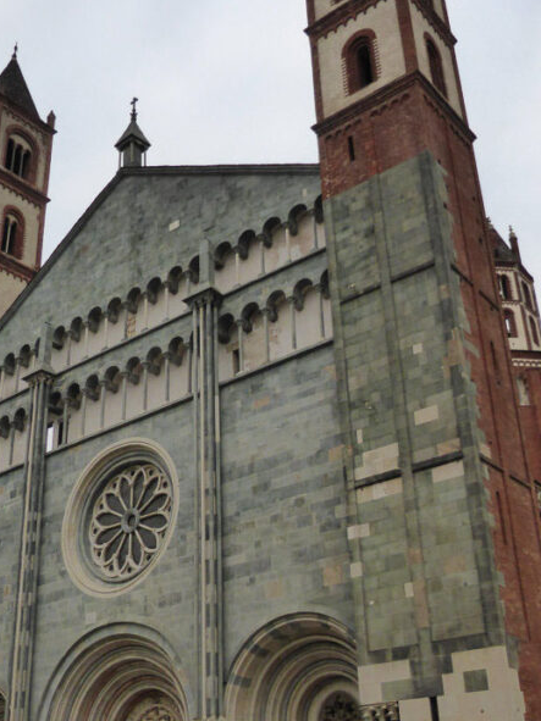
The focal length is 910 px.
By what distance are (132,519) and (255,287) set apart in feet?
24.9

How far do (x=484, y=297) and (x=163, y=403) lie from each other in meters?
9.67

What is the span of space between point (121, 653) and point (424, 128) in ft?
53.4

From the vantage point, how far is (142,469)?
88.6 feet

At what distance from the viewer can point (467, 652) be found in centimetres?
1758

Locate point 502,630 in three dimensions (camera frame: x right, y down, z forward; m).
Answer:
(4.40, 5.13, 17.48)

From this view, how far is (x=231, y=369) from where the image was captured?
83.9ft

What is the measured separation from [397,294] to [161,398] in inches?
337

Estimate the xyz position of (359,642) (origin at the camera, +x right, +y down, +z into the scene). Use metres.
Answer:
(1.85, 5.87, 19.00)

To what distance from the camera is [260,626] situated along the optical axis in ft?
69.9

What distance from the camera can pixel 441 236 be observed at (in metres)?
21.8

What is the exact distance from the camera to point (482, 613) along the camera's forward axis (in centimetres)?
1767

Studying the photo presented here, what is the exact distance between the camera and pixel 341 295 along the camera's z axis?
22.7m

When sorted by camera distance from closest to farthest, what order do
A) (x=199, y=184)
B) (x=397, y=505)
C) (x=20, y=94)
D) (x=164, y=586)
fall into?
(x=397, y=505)
(x=164, y=586)
(x=199, y=184)
(x=20, y=94)

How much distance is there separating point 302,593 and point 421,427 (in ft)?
15.7

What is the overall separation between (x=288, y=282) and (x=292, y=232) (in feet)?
5.55

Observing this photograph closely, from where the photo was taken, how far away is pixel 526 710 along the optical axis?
1734cm

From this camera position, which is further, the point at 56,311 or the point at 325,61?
the point at 56,311

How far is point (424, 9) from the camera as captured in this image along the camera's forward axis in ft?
90.4

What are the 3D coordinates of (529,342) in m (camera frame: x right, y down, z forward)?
(15.38, -1.08, 55.21)

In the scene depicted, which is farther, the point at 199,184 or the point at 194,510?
the point at 199,184

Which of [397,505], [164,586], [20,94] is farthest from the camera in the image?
[20,94]

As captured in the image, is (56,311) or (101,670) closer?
(101,670)
